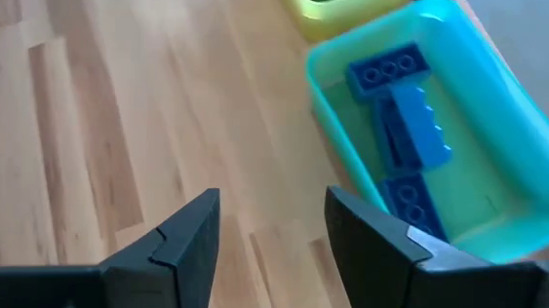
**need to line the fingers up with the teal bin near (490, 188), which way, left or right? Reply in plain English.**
Right, I think.

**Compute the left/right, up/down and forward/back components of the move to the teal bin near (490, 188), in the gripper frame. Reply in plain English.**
The hand-frame displacement from the fingertips to the teal bin near (490, 188) is 19 centimetres to the right, 7 centimetres down and 14 centimetres forward.

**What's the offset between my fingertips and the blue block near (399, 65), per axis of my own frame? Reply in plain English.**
Head 12 centimetres to the right, 2 centimetres up and 19 centimetres forward.

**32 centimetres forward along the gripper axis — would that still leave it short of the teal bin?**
no

